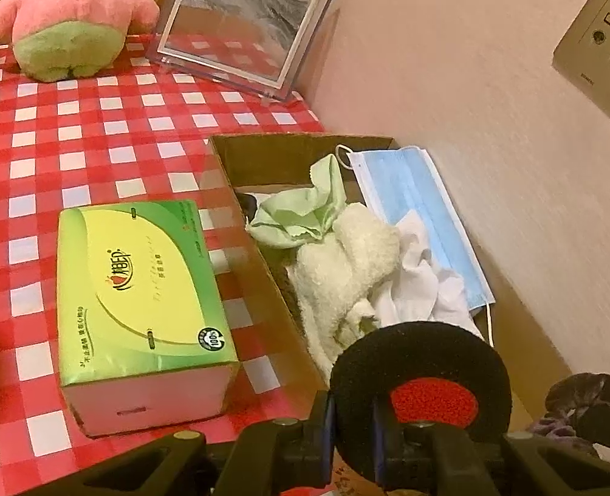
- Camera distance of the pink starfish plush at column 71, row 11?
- 436 millimeters
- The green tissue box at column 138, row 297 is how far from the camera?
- 236 millimeters
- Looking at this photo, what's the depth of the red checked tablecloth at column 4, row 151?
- 393 millimeters
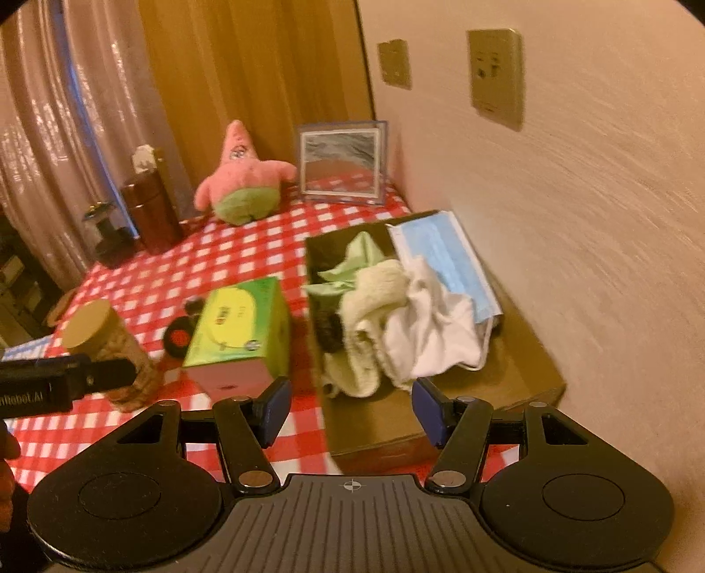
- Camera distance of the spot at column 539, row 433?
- 69 millimeters
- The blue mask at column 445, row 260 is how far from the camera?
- 393 millimeters
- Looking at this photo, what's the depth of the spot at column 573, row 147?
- 168 millimeters
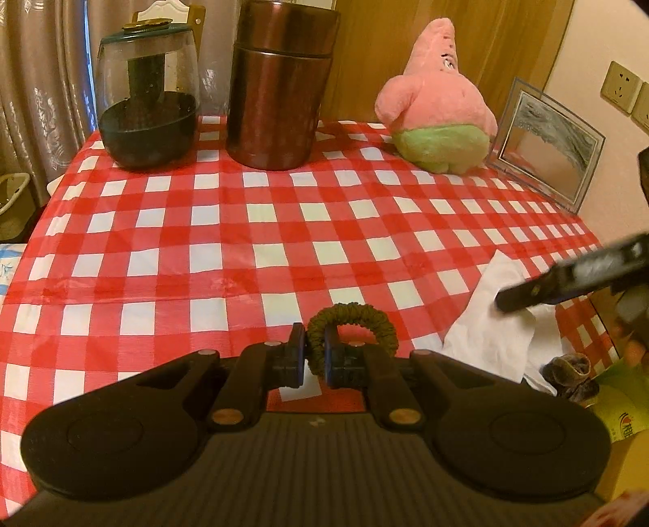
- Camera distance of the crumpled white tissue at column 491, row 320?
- 200 millimeters
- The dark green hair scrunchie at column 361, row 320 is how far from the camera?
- 153 millimeters
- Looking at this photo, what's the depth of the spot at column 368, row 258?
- 270 millimeters
